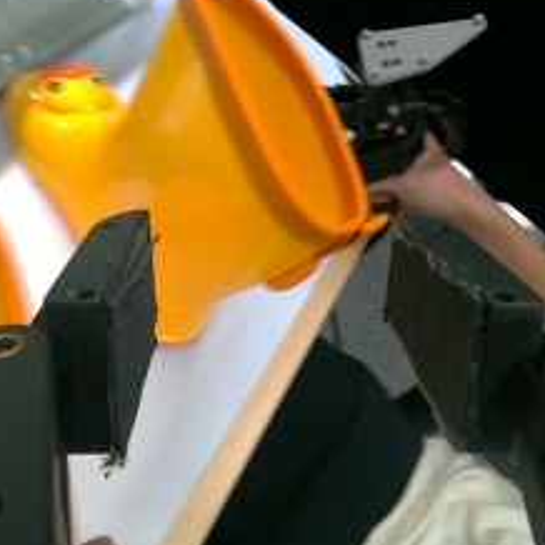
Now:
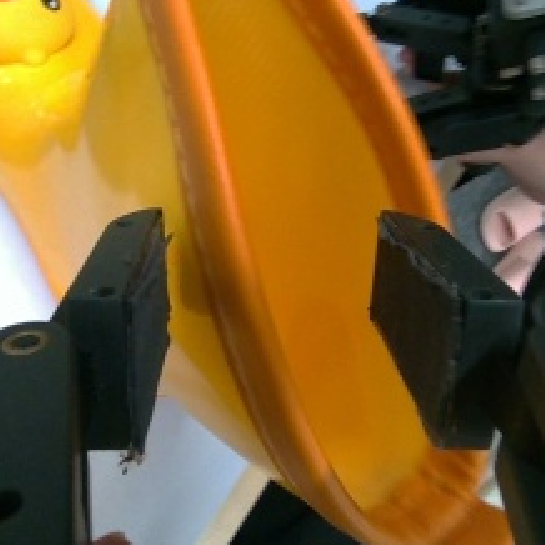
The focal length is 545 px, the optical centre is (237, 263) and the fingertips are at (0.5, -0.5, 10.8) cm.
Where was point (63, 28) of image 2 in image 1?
[106, 96]
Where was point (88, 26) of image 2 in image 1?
[118, 102]
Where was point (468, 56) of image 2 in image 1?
[359, 119]
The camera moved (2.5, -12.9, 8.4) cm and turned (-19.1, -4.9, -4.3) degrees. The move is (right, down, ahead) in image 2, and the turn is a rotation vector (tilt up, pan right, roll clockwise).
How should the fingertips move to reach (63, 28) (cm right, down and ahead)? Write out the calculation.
Match in image 1: (106, 96)
Lens distortion: small
Corrected for the turn = (106, 96) rotated by (19.1, 4.9, 4.3) degrees = (158, -139)
Shift in y = -139 - 28 = -167 px
Pixels from centre = -139 - 263 = -402 px
Depth = (focal length * move down - pixels from centre * move ahead) / shift = (545 * (-12.9) - (-402) * 8.4) / (-167) = (-7030.5 - (-3376.8)) / (-167) = -3653.7 / (-167) = 21.9 cm
Right of the camera = (x - centre x) * depth / focal length = (63 - 237) * 21.9 / 545 = -7.0 cm
Down from the camera = (y - centre y) * depth / focal length = (28 - 263) * 21.9 / 545 = -9.4 cm
From the fingertips = (right, down, depth) - fingertips = (-7.0, -9.4, 21.9) - (0.5, -0.5, 10.8) = (-7.5, -8.9, 11.1) cm
Would closing now pinch that exact spot? no
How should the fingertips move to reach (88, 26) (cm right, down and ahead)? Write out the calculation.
Match in image 1: (118, 102)
Lens distortion: small
Corrected for the turn = (118, 102) rotated by (19.1, 4.9, 4.3) degrees = (172, -131)
Shift in y = -131 - 26 = -157 px
Pixels from centre = -131 - 263 = -394 px
Depth = (focal length * move down - pixels from centre * move ahead) / shift = (545 * (-12.9) - (-394) * 8.4) / (-157) = (-7030.5 - (-3309.6)) / (-157) = -3720.9 / (-157) = 23.7 cm
Right of the camera = (x - centre x) * depth / focal length = (88 - 237) * 23.7 / 545 = -6.5 cm
Down from the camera = (y - centre y) * depth / focal length = (26 - 263) * 23.7 / 545 = -10.3 cm
From the fingertips = (right, down, depth) - fingertips = (-6.5, -10.3, 23.7) - (0.5, -0.5, 10.8) = (-7.0, -9.8, 12.9) cm
Would closing now pinch that exact spot? no
